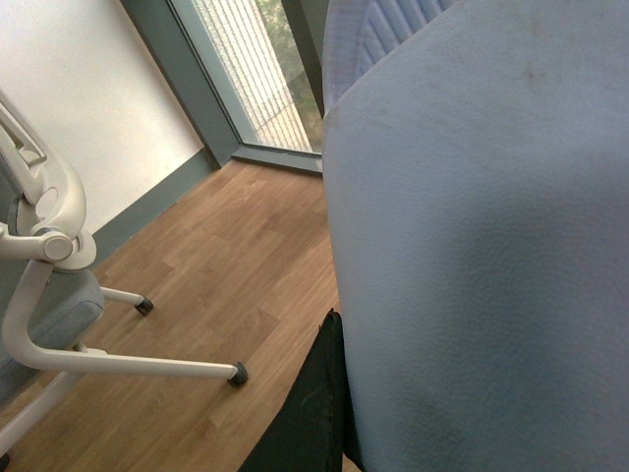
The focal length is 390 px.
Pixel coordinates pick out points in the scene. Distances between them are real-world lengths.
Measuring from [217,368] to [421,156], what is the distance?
2.580 feet

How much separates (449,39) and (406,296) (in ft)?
0.146

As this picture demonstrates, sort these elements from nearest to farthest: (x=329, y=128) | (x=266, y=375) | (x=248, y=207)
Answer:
(x=329, y=128), (x=266, y=375), (x=248, y=207)

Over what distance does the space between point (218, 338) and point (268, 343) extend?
0.141m

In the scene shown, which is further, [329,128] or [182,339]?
[182,339]

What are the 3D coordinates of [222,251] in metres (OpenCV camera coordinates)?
(-0.269, 0.029, 1.155)

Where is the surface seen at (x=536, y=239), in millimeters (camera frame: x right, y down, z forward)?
(34, 0, 60)

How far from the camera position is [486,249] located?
0.062 metres

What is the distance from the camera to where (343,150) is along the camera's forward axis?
0.260 ft

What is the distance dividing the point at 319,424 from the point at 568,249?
0.047 metres

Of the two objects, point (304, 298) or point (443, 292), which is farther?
point (304, 298)

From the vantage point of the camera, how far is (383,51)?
0.281 ft

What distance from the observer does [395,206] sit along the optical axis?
6.9 cm

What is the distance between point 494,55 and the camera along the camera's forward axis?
0.064 m

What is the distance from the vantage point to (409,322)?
68mm

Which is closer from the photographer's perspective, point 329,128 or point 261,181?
point 329,128

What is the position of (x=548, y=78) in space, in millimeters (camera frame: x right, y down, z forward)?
(37, -26, 61)

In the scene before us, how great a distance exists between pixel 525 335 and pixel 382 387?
0.084 feet

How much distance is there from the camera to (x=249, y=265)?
106.1 centimetres

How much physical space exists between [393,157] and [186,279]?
1.115 meters

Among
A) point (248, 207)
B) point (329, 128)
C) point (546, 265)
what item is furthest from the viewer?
point (248, 207)

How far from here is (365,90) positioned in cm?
7.6

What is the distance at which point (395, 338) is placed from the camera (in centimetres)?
6.9
